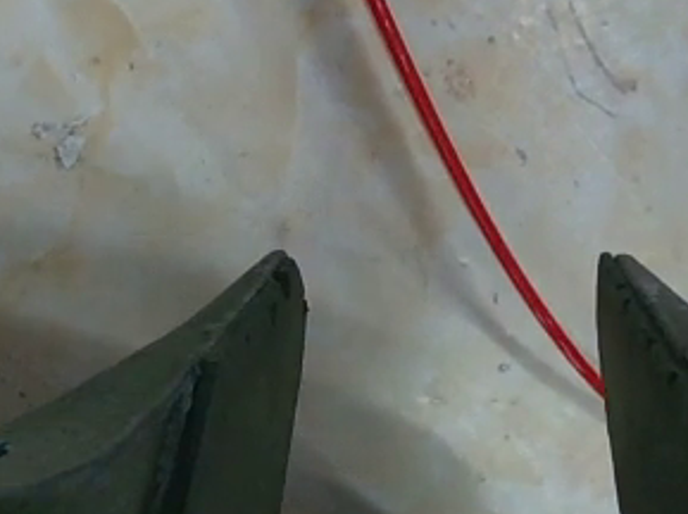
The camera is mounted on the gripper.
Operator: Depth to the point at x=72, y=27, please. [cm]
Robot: Around 20.5 cm
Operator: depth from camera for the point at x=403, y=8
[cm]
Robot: Around 20.6 cm
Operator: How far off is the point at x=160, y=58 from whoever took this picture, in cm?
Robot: Around 20.7 cm
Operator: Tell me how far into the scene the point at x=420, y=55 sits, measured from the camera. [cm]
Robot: Around 20.8 cm
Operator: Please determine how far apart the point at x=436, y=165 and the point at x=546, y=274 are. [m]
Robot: Around 0.037 m
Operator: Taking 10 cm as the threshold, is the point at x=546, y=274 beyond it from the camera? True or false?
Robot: True
